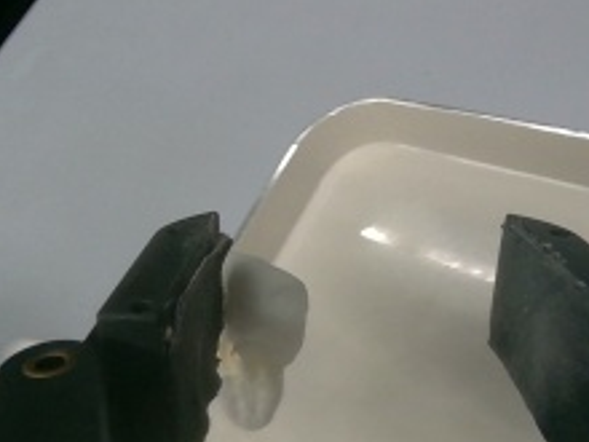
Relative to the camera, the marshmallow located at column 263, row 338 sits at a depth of 0.11 m.
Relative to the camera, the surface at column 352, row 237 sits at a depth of 0.21 m.
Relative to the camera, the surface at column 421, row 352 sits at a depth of 0.18 m.
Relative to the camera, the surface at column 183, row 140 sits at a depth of 0.29 m.
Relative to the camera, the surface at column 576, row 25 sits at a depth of 0.21 m.
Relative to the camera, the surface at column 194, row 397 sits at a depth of 0.08 m.
